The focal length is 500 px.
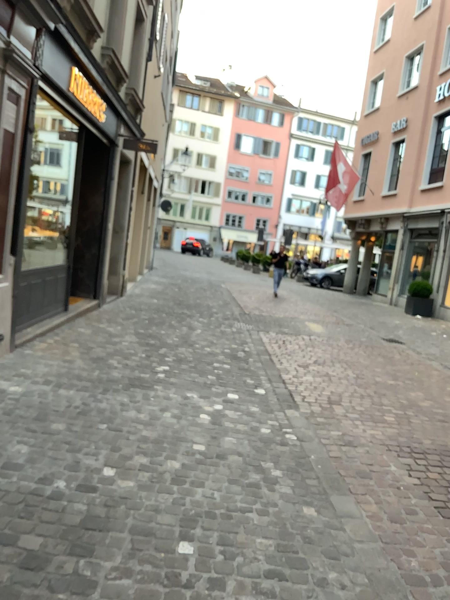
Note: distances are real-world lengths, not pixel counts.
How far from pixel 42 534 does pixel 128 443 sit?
3.57ft

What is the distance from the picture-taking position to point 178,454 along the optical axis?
316 cm

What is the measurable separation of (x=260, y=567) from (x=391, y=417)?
2775 mm

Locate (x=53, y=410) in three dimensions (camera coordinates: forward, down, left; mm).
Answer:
(3539, 820, 1196)

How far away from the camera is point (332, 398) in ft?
16.2

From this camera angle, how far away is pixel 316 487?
9.89 ft

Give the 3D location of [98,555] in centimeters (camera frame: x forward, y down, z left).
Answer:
(206, 107, 51)

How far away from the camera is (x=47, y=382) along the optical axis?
4117mm

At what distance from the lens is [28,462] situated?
2.74m

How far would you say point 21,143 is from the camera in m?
4.54

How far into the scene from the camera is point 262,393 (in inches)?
192

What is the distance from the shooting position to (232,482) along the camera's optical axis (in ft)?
9.51

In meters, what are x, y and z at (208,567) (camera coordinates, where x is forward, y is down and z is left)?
(2.11, 1.14, 0.07)

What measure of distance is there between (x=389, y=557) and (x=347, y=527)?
10.4 inches

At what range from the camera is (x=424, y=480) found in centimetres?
328

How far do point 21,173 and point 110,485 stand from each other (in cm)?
315
